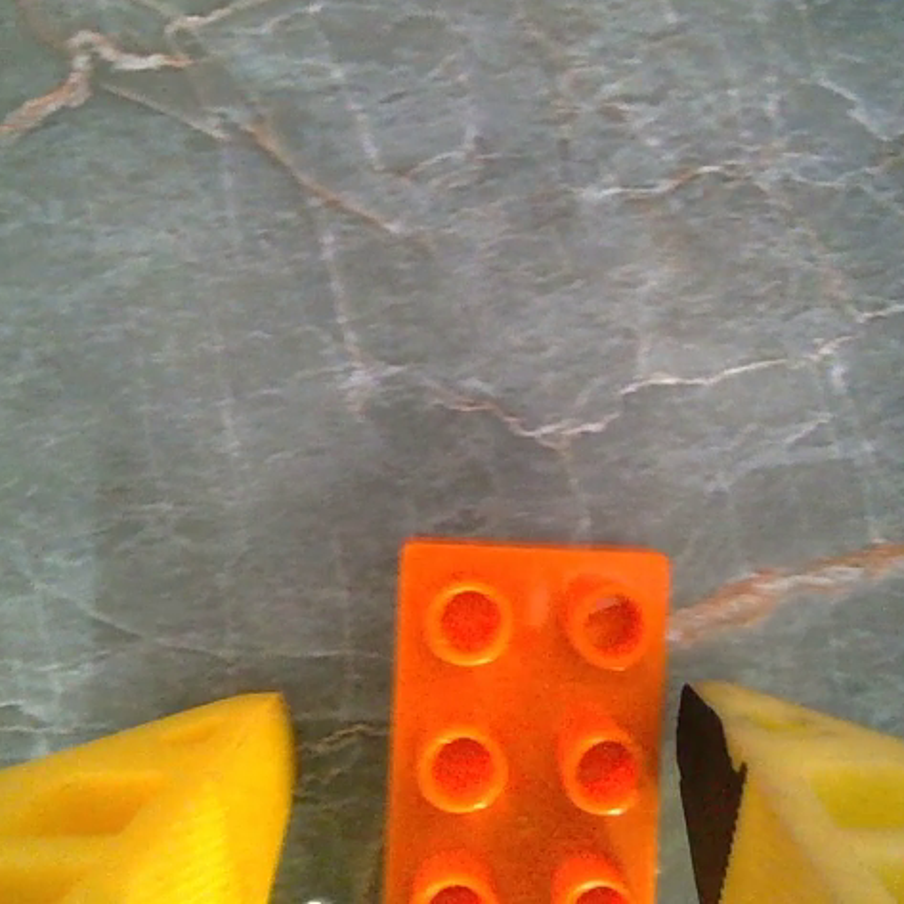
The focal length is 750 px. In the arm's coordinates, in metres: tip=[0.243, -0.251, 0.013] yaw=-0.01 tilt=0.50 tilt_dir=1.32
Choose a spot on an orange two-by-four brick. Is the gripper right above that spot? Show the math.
Orange two-by-four brick: at (530, 646)
Spot straight below the gripper: (489, 725)
Gap right in the picture ≈ 0.003 m
Gap up in the picture ≈ 0.012 m
Picture right, in the arm's axes = (cos(yaw), sin(yaw)) = (cos(-0.01), sin(-0.01)) = (1.000, -0.010)
Picture up, in the arm's axes = (-sin(yaw), cos(yaw)) = (0.010, 1.000)
Move = gap right · picture right + gap up · picture up = 0.003 · (1.000, -0.010) + 0.012 · (0.010, 1.000) = (0.003, 0.012) m
Goal = tip + move = (0.243, -0.251) + (0.003, 0.012) = (0.246, -0.239) m
Distance to move = √(0.003² + 0.012²) = 0.012 m
Lined up (within 0.02 m)? 0.012 < 0.02, so yes
